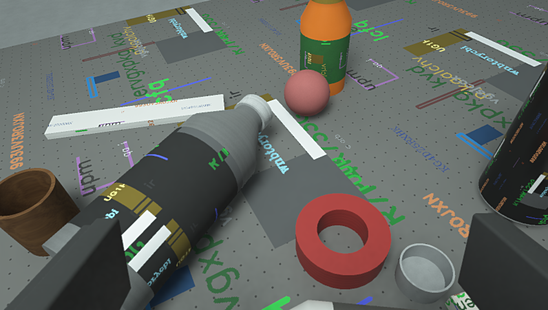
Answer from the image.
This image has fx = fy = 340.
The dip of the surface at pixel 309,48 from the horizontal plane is 90 degrees.
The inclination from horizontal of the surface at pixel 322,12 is 62 degrees.
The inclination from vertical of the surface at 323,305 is 41 degrees.
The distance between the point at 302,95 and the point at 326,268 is 15.5 cm.
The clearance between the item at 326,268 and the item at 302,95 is 9.6 cm.
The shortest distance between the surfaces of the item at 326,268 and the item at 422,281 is 0.7 cm.
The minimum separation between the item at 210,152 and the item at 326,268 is 4.5 cm.
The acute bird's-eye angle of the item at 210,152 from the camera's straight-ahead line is 33 degrees.
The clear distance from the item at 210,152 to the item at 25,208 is 2.6 cm.
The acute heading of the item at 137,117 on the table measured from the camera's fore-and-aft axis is 84 degrees.
